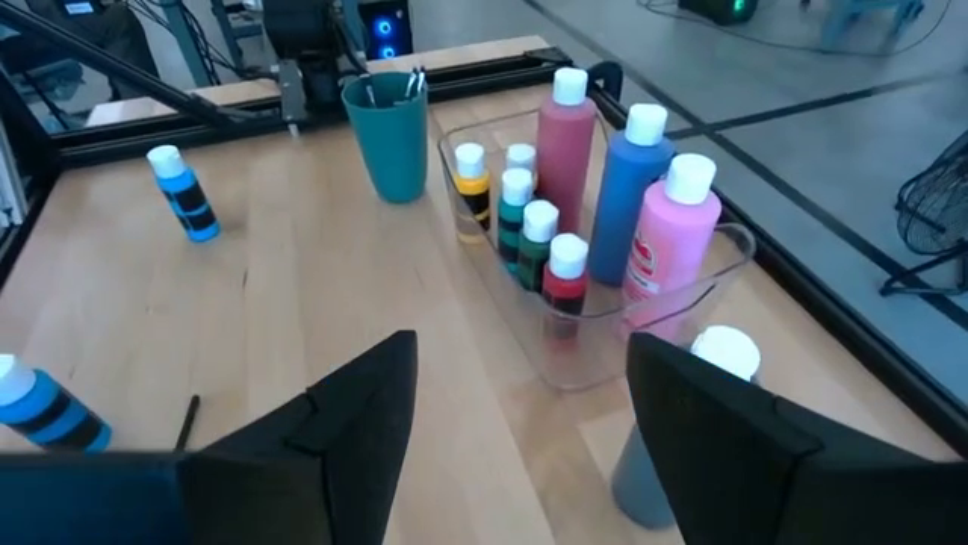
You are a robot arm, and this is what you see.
If the camera were centred on the cup at (390, 123) and should pan to centre the white cap at (723, 345), which pan direction would be an error, right or left?
Left
If the small red paint bottle at (566, 273) and the white cap at (723, 345) swapped places, would the small red paint bottle at (566, 273) look smaller to the camera afterward?
No
If you index the photo as a matrix with rows counted from the top, does the blue bottle at (640, 149) sit in a later row than the small red paint bottle at (566, 273)?
No
Someone meant to say 'the right one' of the cup at (390, 123) and the blue bottle at (640, 149), as the camera sees them, but said 'the left one' by mistake. Which did they intend, the cup at (390, 123) or the blue bottle at (640, 149)?
The blue bottle
If someone accidentally deleted half the image and the white cap at (723, 345) survived, which half went, left or right?
Left
